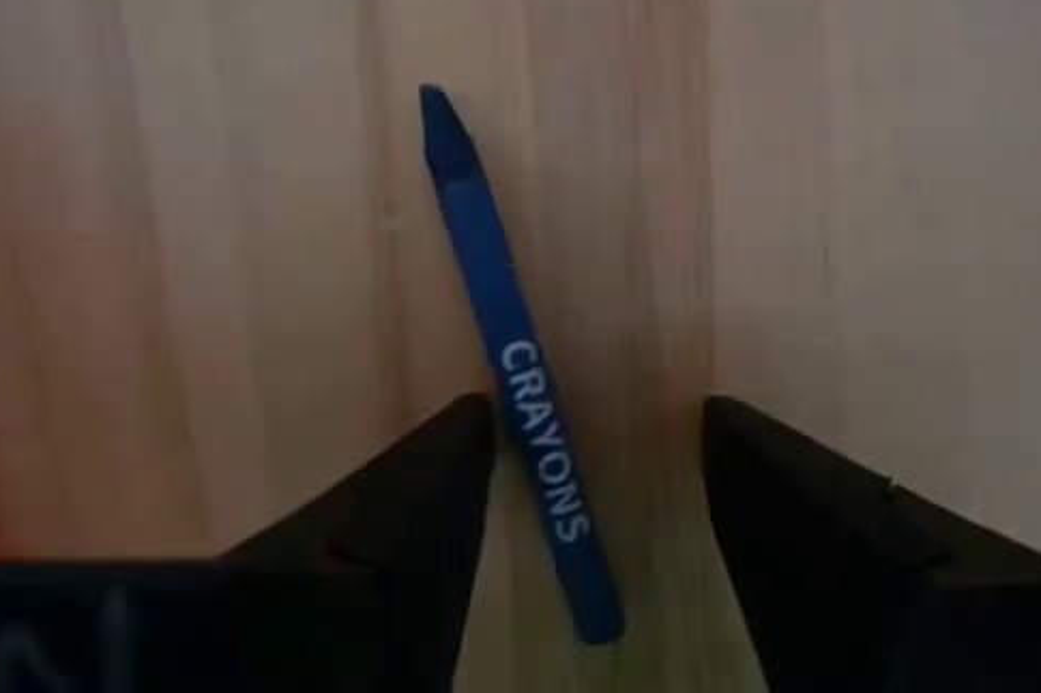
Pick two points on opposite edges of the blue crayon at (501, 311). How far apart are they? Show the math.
True size ≈ 8.5 cm
Endpoints: (434, 86), (602, 645)
Size in the image = √((602 − 434)² + (645 − 86)²) = 584 px
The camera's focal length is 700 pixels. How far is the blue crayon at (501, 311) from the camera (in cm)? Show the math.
Distance from the camera = focal length × true size / size in the image = 700 × 8.5 / 584 = 10.2 cm
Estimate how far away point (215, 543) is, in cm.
10.3
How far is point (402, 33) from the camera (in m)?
0.10
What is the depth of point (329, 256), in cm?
9.9
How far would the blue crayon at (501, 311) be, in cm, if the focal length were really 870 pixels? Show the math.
Distance from the camera = focal length × true size / size in the image = 870 × 8.5 / 584 = 12.7 cm
